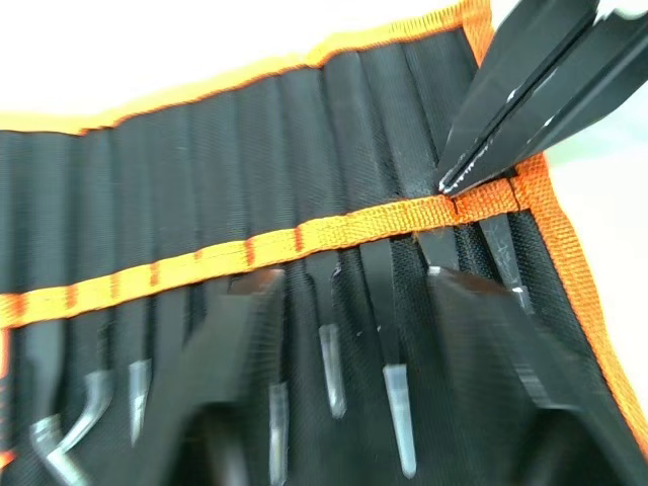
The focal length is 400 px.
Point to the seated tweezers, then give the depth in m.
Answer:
(395,425), 0.097 m

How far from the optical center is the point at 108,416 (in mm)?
117

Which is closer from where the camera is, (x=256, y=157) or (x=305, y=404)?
(x=305, y=404)

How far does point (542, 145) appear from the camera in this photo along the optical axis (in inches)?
4.10

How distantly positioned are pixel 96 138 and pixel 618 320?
0.177 m

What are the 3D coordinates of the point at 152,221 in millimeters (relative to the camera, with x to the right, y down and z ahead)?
(-57, -7, 132)

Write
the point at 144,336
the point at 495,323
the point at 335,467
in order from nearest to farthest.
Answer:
1. the point at 495,323
2. the point at 335,467
3. the point at 144,336

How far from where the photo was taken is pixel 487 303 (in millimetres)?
73

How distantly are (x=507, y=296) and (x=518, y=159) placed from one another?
0.047m

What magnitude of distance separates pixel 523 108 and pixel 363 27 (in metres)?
0.065

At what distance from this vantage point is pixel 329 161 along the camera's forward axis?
126 millimetres

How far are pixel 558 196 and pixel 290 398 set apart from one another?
0.311 feet

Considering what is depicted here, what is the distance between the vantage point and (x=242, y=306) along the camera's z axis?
0.240 ft

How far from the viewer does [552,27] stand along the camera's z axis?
0.100m

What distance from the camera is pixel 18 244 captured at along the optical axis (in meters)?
0.133

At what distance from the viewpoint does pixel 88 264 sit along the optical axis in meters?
0.130

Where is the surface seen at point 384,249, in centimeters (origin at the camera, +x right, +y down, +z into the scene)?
(1.7, 0.2, 11.1)

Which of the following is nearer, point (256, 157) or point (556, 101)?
point (556, 101)
